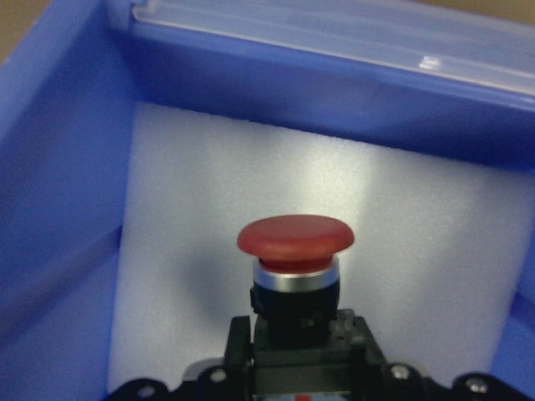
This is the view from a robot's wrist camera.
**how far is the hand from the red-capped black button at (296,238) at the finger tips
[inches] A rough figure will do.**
2 inches.

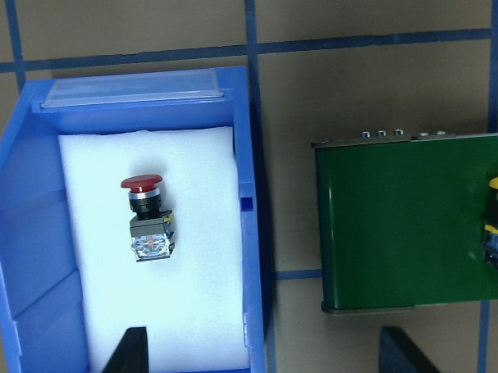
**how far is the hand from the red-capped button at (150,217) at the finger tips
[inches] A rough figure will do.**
9 inches.

